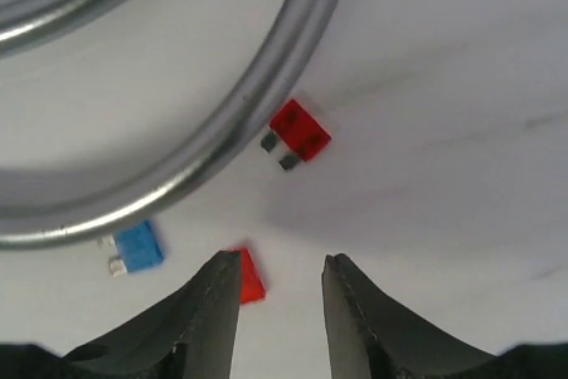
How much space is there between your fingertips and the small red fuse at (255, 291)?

2.5 cm

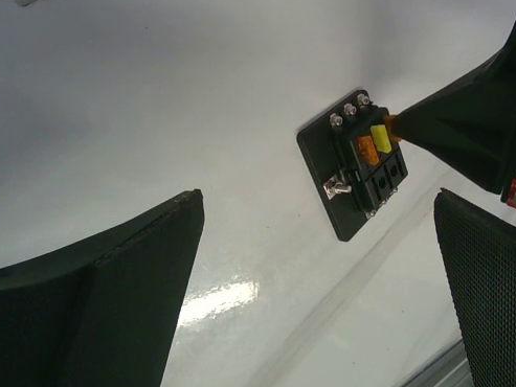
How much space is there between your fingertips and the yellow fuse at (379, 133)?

12.9 cm

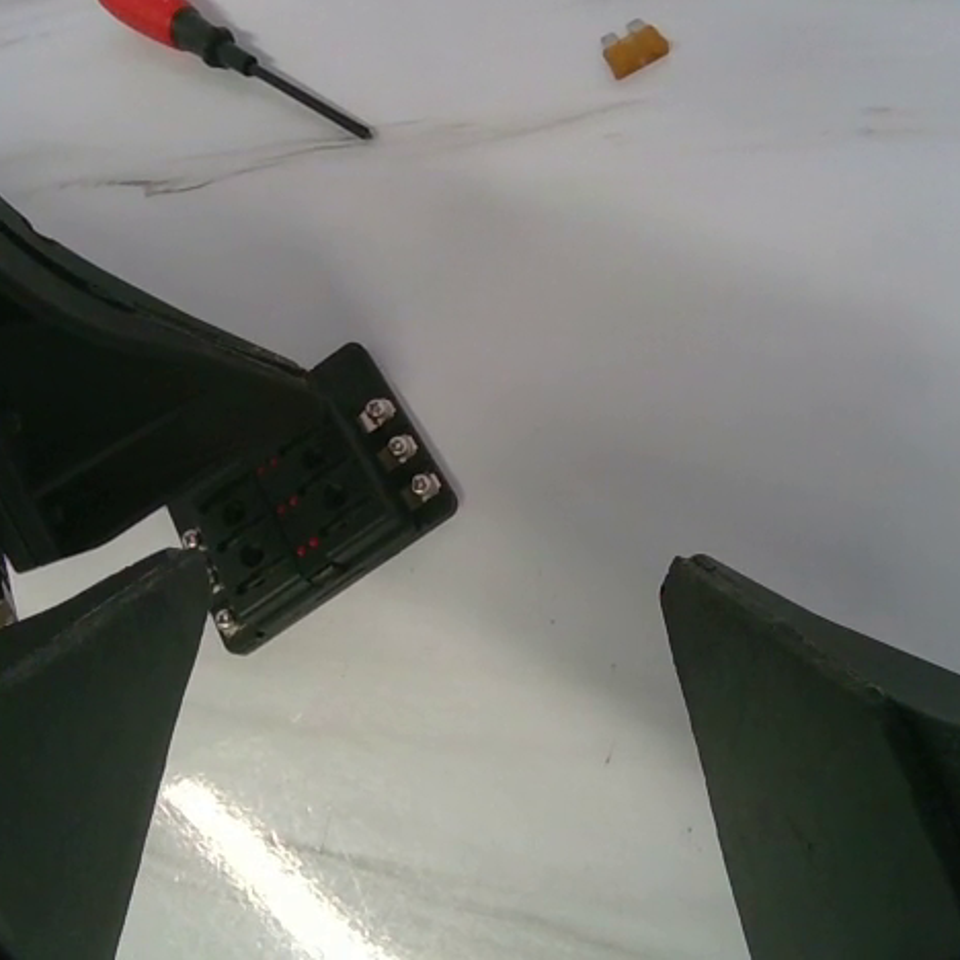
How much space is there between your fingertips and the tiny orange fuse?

20.9 cm

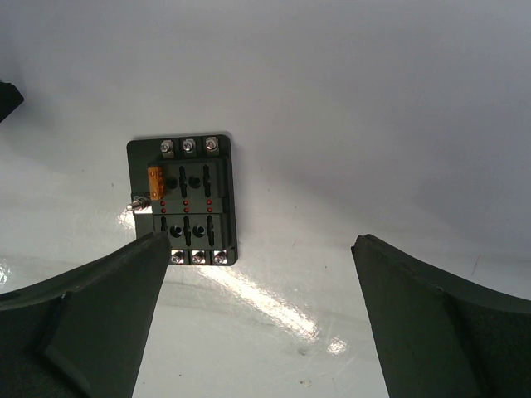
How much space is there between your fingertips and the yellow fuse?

8.0 cm

